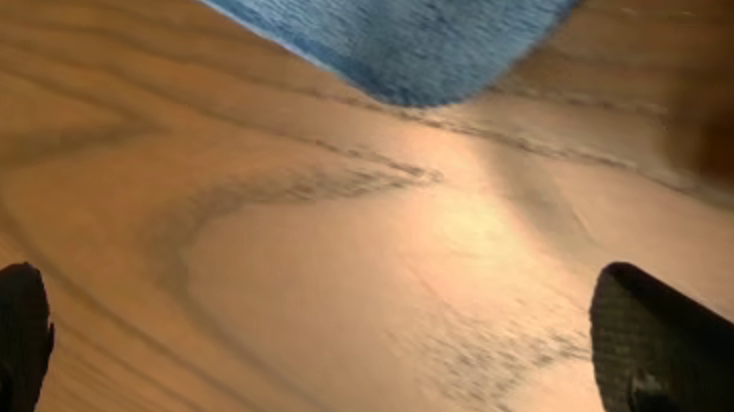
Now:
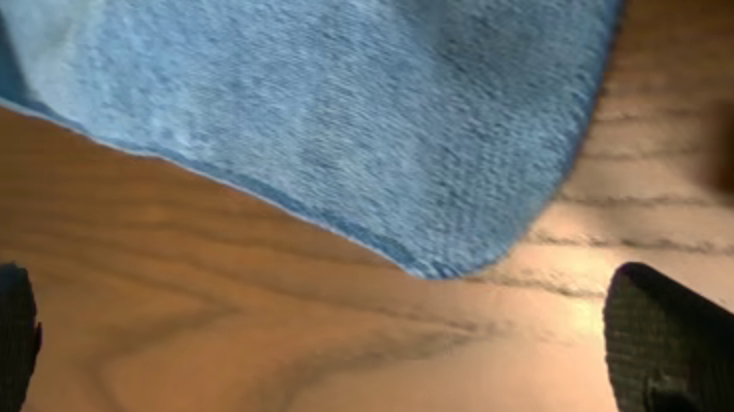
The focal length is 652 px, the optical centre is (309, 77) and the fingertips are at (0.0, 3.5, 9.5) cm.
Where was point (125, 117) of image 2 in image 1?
out of view
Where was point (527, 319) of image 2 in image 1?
[476, 169]
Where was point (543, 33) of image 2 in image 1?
out of view
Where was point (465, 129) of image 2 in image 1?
out of view
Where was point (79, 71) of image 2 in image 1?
out of view
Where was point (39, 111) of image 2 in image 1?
out of view
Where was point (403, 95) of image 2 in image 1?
out of view
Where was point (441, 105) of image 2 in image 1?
out of view
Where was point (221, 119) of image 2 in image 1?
out of view
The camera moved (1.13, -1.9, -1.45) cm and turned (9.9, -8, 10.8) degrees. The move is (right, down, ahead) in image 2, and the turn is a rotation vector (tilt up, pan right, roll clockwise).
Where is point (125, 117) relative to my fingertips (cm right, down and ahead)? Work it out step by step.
Same point in image 1: out of view, so can't triangulate
Estimated depth ≈ 20.3 cm
Right of the camera = (x − centre x) × depth / focal length = (125 − 309) × 20.3 / 652 = -5.7 cm
Down from the camera = (y − centre y) × depth / focal length = (117 − 77) × 20.3 / 652 = 1.2 cm
Offset = (right, down, depth) − fingertips = (-5.7, 1.2, 20.3) − (0.0, 3.5, 9.5) = (-5.7, -2.3, 10.8) cm
Between the fingers? no
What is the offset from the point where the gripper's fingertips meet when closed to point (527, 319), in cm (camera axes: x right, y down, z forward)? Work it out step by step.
Same point in image 1: (476, 169)
Lens distortion: small
Without the rotation = (476, 169) rotated by (-9.9, 8, -10.8) degrees = (612, 250)
Parallax in x = 612 − 527 = 85 px
Pixels from centre = 612 − 309 = 303 px
Depth = (focal length × move right − pixels from centre × move ahead) / parallax = (652 × 1.13 − 303 × (-1.45)) / 85 = (736.76 − (-439.35)) / 85 = 1176.11 / 85 = 13.8 cm
Right of the camera = (x − centre x) × depth / focal length = (527 − 309) × 13.8 / 652 = 4.6 cm
Down from the camera = (y − centre y) × depth / focal length = (319 − 77) × 13.8 / 652 = 5.1 cm
Offset = (right, down, depth) − fingertips = (4.6, 5.1, 13.8) − (0.0, 3.5, 9.5) = (4.6, 1.6, 4.3) cm
Between the fingers? no
